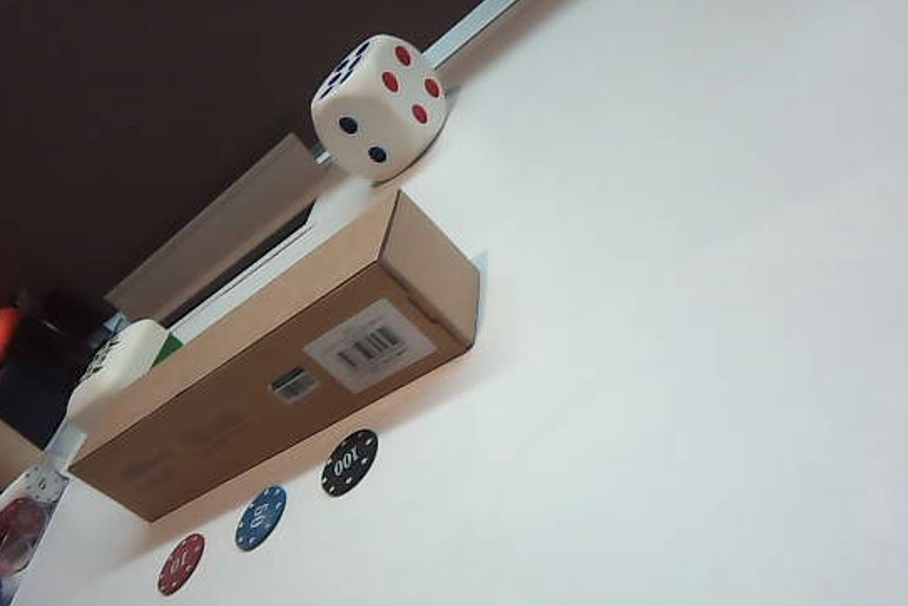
**Does the white die stretch wider than 0.17 metres?**
no

**Does the rectangular box stretch wider than 0.07 metres?**
yes

**From this vantage point, how far off is the rectangular box?**
0.40 metres

**depth of the white die**
0.58 metres

**Camera distance of the black chip?**
0.38 metres

